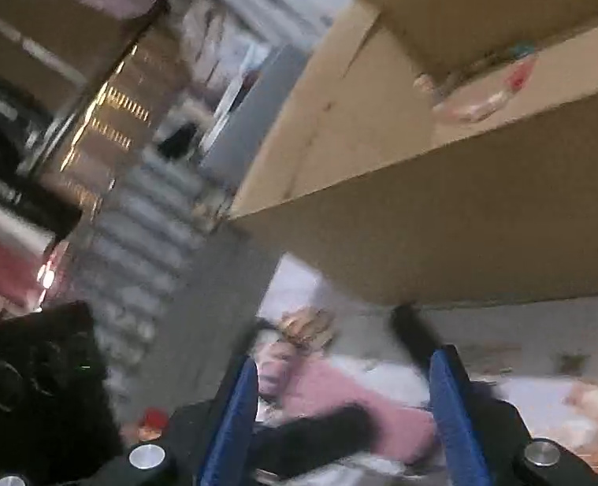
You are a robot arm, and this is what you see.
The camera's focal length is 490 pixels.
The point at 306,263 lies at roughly 287 mm from the camera.
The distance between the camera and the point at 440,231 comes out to 182 mm.
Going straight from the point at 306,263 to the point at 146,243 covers 2435 mm.
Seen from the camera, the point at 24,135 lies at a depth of 1830 mm.
